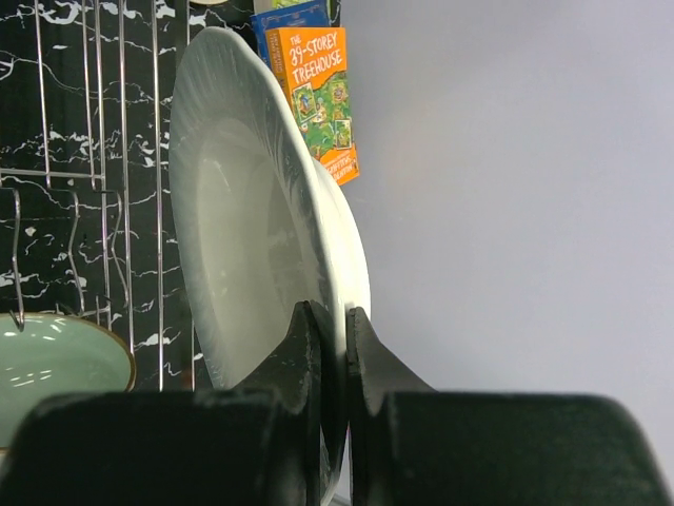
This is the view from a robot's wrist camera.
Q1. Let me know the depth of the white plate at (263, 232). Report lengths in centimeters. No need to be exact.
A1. 20cm

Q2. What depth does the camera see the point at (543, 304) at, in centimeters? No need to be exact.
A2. 54cm

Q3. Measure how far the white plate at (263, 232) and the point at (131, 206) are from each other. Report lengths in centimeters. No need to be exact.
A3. 24cm

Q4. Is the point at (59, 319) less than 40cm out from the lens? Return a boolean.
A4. true

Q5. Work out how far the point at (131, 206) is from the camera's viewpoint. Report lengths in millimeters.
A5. 377mm

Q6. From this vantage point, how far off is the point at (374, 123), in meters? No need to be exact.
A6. 0.63m

